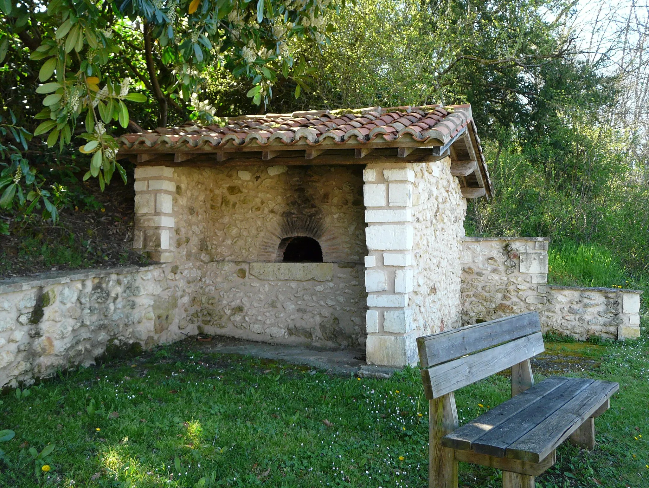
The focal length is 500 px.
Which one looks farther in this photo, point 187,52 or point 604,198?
point 604,198

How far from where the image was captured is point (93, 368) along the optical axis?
16.9ft

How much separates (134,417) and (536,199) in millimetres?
10398

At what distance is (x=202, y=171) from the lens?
22.9ft

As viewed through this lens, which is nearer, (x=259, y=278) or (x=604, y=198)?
(x=259, y=278)

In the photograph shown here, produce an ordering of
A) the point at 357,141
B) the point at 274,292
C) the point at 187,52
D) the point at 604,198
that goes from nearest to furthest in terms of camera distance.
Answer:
the point at 187,52
the point at 357,141
the point at 274,292
the point at 604,198

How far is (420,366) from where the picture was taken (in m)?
2.89

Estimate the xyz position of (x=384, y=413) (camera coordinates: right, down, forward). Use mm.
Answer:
(500, 1416, 4172)

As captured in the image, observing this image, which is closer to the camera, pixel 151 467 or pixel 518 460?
pixel 518 460

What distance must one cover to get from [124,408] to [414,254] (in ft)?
10.9

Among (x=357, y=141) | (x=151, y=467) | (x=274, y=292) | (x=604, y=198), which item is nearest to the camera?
(x=151, y=467)

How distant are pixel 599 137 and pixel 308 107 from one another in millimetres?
6908

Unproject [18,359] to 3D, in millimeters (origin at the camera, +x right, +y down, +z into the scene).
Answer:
(-2693, 1017, 4383)

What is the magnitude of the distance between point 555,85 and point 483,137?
6.61 feet

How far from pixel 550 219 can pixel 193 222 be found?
790 cm

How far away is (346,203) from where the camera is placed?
6.50 metres

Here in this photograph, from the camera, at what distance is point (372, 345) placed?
5.40 m

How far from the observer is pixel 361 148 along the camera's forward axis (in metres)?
5.10

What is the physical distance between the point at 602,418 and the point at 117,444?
12.7ft

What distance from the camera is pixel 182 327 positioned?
6742mm

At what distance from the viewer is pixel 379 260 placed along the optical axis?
5.45m

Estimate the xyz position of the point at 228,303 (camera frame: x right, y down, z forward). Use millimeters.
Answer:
(-1350, 829, 6973)

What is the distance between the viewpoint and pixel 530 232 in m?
11.1
